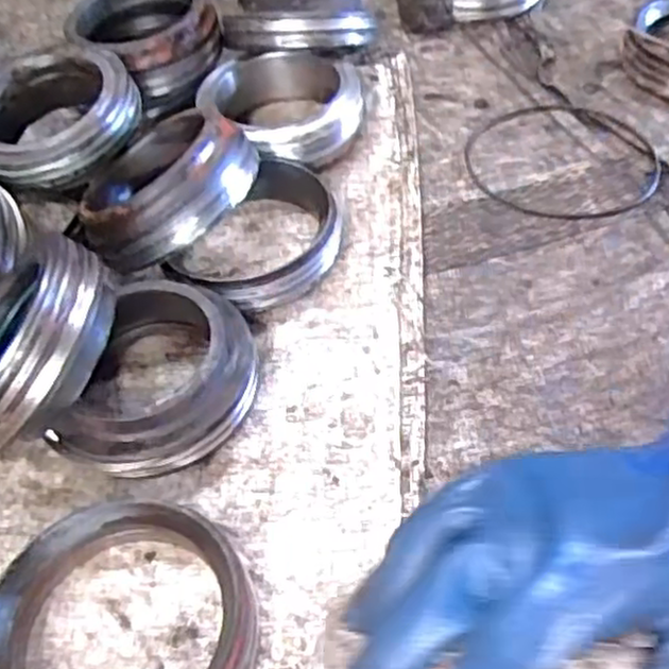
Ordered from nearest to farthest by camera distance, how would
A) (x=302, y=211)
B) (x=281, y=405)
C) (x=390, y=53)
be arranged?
(x=281, y=405), (x=302, y=211), (x=390, y=53)

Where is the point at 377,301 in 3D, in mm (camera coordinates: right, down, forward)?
(34, -26, 618)

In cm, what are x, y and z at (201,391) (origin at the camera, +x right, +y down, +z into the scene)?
(-9.1, 3.9, 53.3)

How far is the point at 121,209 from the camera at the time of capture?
596 mm

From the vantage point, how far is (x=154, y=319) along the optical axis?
0.607 metres

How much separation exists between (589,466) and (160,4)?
0.718 metres

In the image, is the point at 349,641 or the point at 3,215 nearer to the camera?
the point at 349,641

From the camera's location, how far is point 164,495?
0.533 m

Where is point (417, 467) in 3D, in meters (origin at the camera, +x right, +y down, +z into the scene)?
(0.056, 0.089, 0.520)

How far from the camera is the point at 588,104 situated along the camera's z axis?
29.68 inches

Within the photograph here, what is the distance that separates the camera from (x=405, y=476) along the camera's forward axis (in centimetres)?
51.7

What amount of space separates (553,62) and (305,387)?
0.466m

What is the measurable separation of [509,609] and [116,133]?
0.551 metres

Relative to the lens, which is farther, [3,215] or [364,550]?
[3,215]

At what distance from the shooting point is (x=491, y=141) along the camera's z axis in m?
0.736

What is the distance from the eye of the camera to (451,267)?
0.639 m

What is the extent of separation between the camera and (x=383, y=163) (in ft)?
2.380

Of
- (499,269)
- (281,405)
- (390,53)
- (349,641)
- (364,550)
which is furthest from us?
(390,53)

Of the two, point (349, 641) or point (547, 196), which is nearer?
point (349, 641)

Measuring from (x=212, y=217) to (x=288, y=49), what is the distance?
23.1 centimetres

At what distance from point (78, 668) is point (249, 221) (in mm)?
389

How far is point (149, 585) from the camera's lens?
49.4 cm

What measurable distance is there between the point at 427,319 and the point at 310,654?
262 mm
